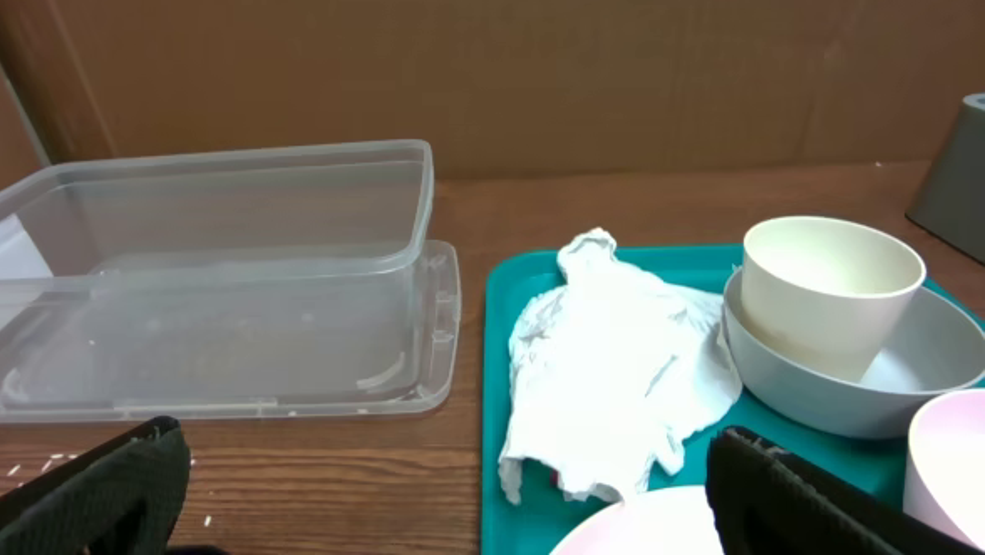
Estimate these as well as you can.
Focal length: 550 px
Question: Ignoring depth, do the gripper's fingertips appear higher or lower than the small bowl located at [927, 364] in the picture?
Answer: Lower

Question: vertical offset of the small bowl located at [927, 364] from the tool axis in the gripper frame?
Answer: Down: 112 mm

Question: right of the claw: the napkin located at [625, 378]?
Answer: Yes

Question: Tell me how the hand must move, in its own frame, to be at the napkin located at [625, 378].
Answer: Right: 98 mm, down: 122 mm and forward: 171 mm

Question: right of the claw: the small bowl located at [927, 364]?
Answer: Yes

